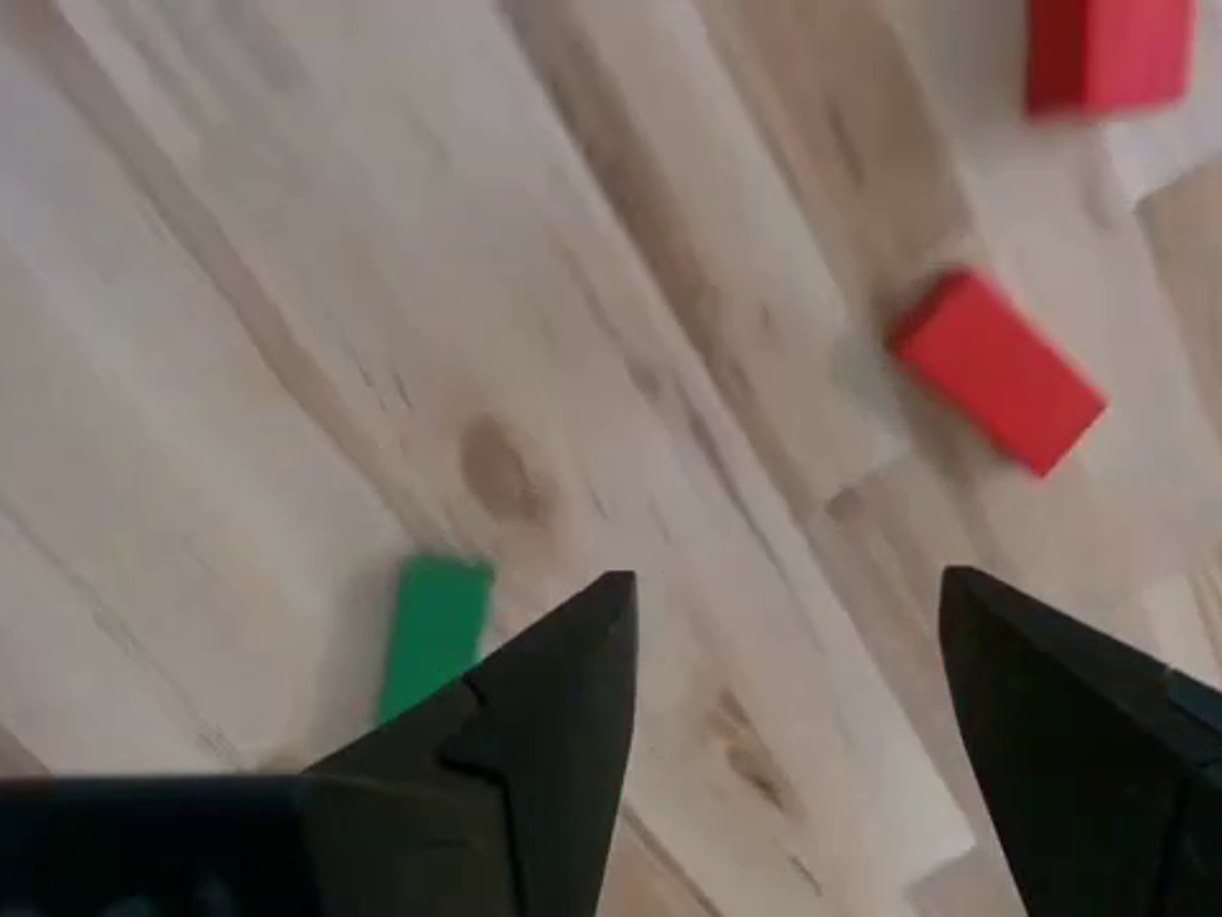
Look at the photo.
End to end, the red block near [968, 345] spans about 6.2 centimeters.
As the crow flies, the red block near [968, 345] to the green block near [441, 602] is 16.5 centimeters.
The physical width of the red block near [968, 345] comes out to 3.0 centimeters.
